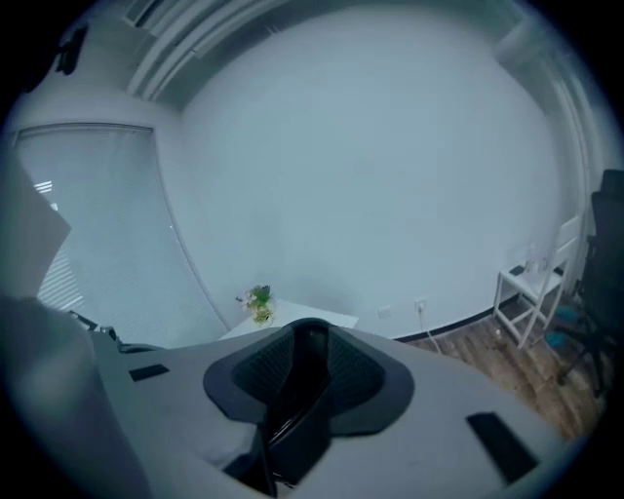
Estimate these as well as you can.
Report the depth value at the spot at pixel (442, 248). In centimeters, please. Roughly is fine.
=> 74
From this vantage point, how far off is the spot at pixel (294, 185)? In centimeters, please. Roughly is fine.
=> 84
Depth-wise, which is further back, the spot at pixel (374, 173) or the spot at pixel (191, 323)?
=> spot at pixel (191, 323)
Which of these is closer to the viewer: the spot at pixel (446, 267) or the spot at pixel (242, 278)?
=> spot at pixel (446, 267)
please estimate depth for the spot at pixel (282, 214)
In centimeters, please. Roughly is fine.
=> 92
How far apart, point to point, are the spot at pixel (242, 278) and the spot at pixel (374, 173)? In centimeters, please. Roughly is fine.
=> 124
